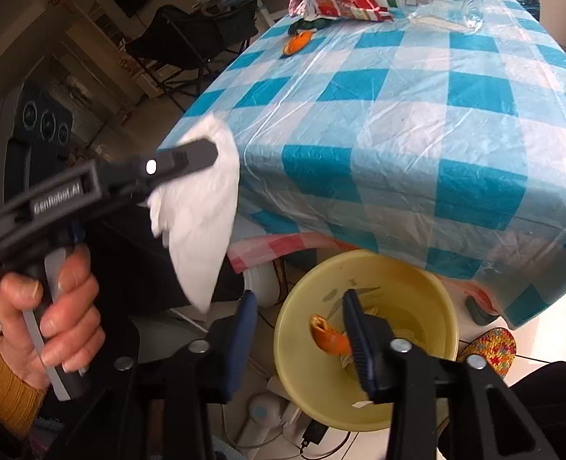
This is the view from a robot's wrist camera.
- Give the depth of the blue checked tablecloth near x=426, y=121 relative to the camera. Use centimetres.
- 13.8 centimetres.
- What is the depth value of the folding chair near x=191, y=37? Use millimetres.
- 807 millimetres.
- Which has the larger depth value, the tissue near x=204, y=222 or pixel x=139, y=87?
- Pixel x=139, y=87.
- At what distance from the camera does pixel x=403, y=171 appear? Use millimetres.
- 137 millimetres.
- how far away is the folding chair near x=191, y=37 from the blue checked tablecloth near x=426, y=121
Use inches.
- 43.4 inches.
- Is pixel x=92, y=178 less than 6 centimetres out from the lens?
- No.
